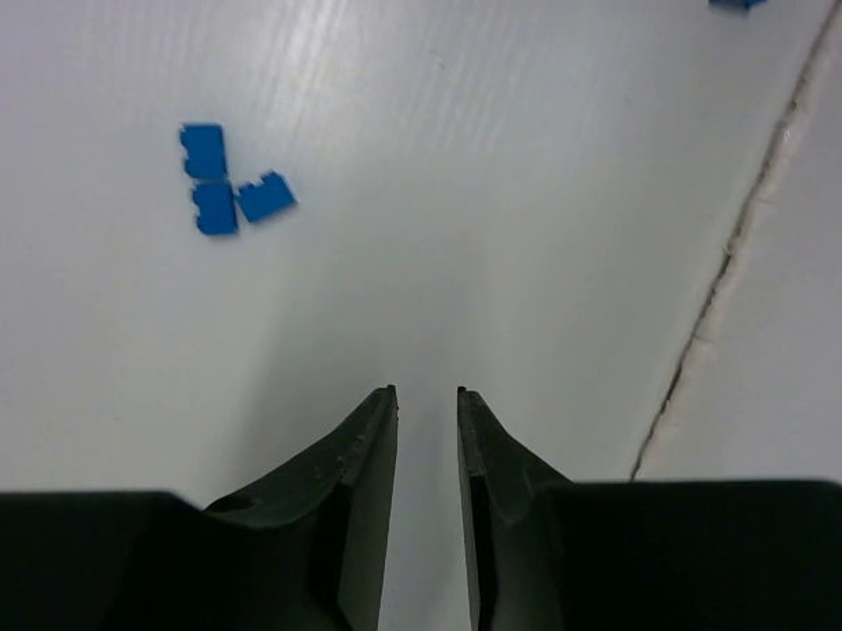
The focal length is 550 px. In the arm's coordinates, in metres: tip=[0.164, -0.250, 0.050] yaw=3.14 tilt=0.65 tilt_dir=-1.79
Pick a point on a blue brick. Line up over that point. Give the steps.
Blue brick: at (202, 138)
Where the gripper would land: (409, 355)
Offset right in the image ≈ -0.061 m
Offset up in the image ≈ 0.073 m
Image right, in the arm's axes = (cos(yaw), sin(yaw)) = (cos(3.14), sin(3.14)) = (-1.000, 0.002)
Image up, in the arm's axes = (-sin(yaw), cos(yaw)) = (-0.002, -1.000)
Move = offset right * image right + offset up * image up = -0.061 * (-1.000, 0.002) + 0.073 * (-0.002, -1.000) = (0.061, -0.073) m
New position = tip + move = (0.164, -0.250) + (0.061, -0.073) = (0.225, -0.323) m
Length of the move = sqrt(0.061^2 + (-0.073)^2) = 0.095 m
Lined up to begin with (within 0.02 m)? 0.095 >= 0.02, so no
